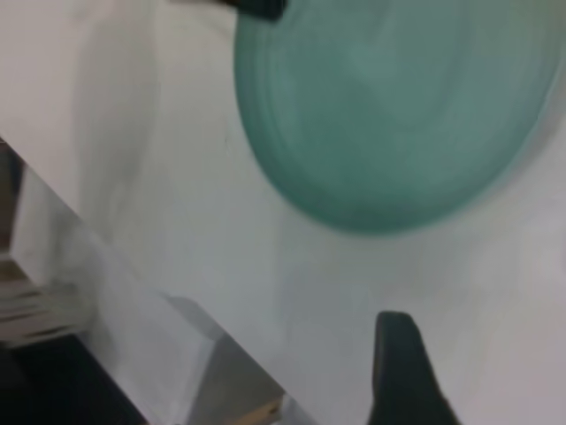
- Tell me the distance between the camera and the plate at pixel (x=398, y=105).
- 12.4 inches
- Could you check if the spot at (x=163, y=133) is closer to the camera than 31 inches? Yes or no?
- yes
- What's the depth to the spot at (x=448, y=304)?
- 12.1 inches
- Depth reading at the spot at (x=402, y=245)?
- 12.7 inches
